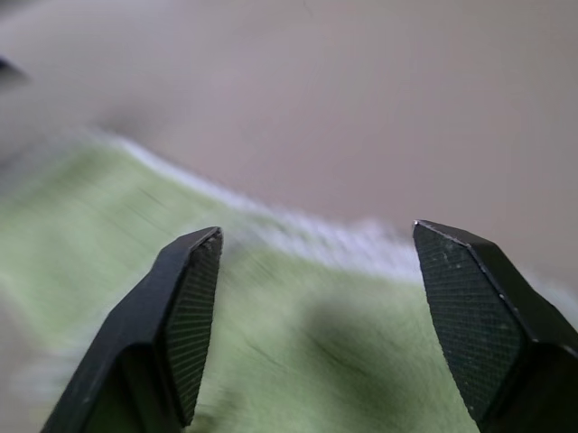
What's the distance to the spot at (539, 301) from the camera position?
[A] 21.3 centimeters [B] 6.3 centimeters [C] 11.6 centimeters [D] 3.5 centimeters
[B]
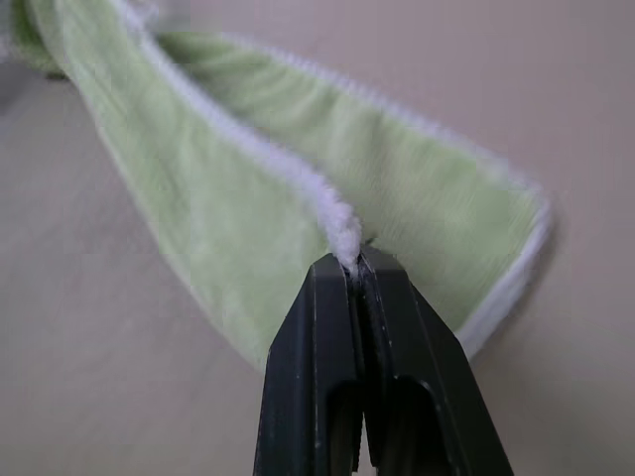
What's the distance to the spot at (330, 209) from the camera position?
[A] 33.8 centimeters [B] 6.1 centimeters [C] 19.1 centimeters [D] 10.8 centimeters
[D]
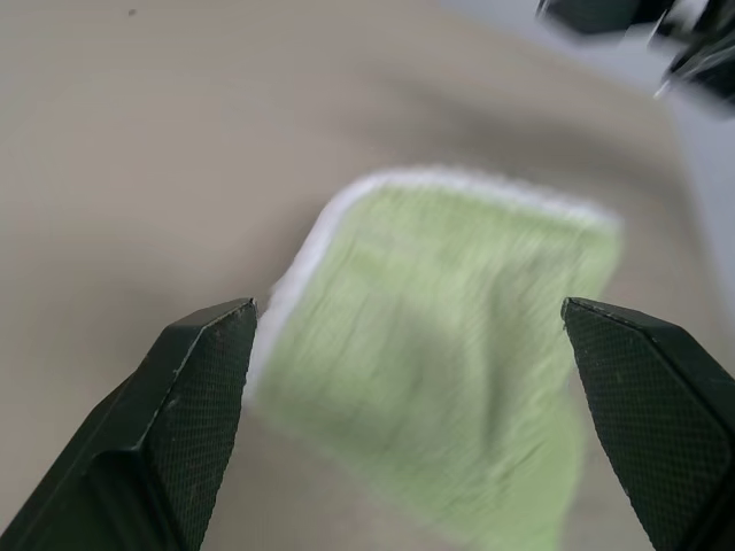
What's the distance to the spot at (146, 379) from the camera position?
[A] 6.5 centimeters [B] 3.5 centimeters
[A]
